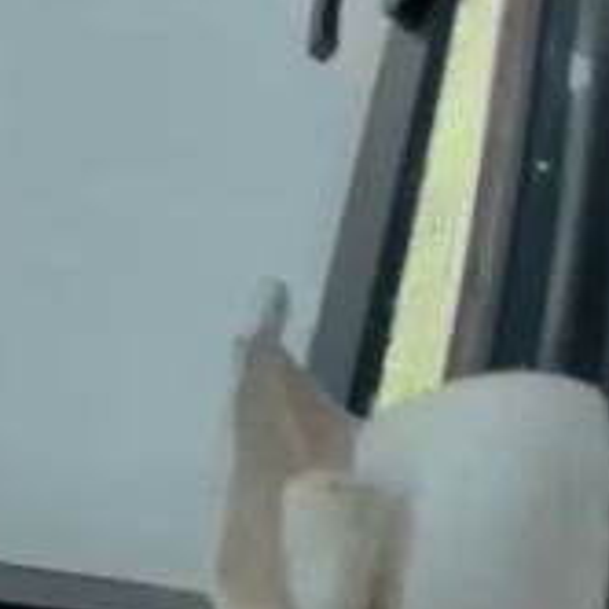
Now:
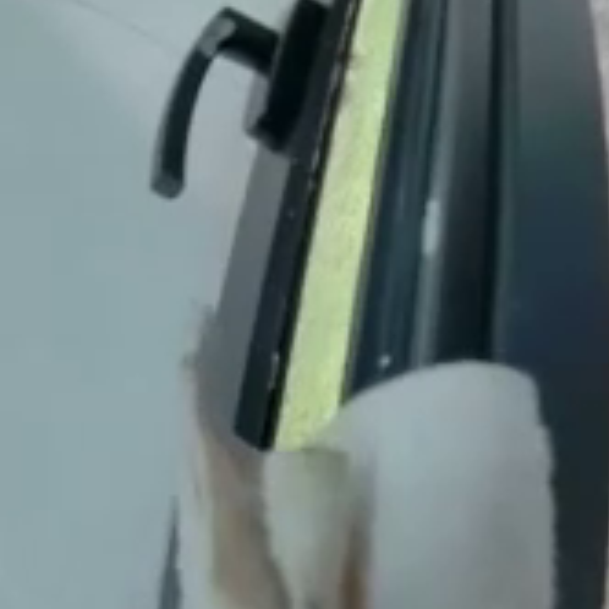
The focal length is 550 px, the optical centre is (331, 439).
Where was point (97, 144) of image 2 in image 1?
[251, 11]
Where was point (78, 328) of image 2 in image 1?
[233, 163]
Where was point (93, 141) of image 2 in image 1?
[248, 7]
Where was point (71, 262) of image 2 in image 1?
[228, 107]
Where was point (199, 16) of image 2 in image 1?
out of view
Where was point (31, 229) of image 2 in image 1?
[195, 75]
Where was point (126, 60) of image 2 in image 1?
out of view
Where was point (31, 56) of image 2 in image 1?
out of view
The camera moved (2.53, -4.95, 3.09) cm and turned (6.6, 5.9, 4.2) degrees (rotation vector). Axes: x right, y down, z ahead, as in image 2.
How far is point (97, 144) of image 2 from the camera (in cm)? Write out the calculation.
Same point in image 1: (251, 11)
Lens distortion: too large to triangulate
Depth by eye ≈ 21.9 cm
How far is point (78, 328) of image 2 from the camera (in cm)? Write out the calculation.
Same point in image 1: (233, 163)
Lens distortion: too large to triangulate
Depth by eye ≈ 21.2 cm
